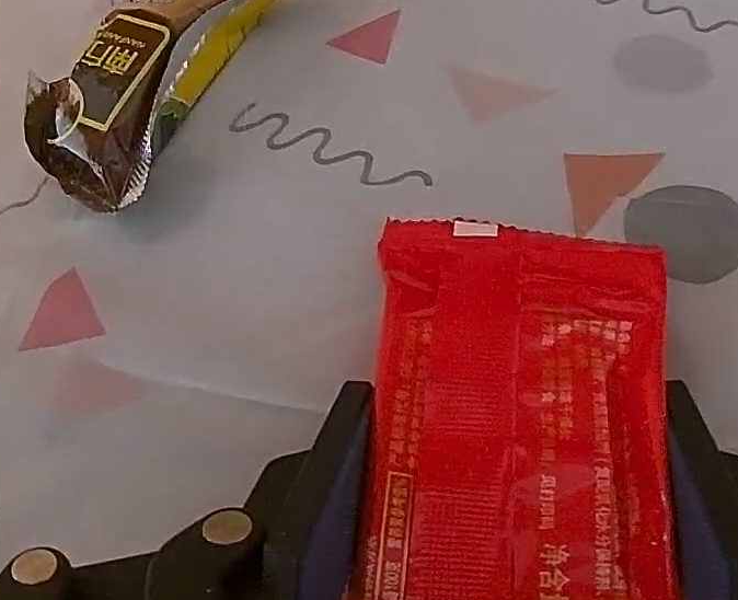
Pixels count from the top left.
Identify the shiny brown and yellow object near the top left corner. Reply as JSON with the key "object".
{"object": "packet"}
does the camera sit more than 20 cm from the red packet at (522,474)
no
Say how much deeper point (347,311) sits than point (539,385).
3.7 cm
Is it more than 30 cm from the camera to point (145,50)?
no
How far is point (539,385) from the red packet at (522,474)?
1.6 cm
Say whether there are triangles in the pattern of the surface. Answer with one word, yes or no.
Yes
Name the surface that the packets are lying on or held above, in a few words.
a light grey patterned cloth or sheet
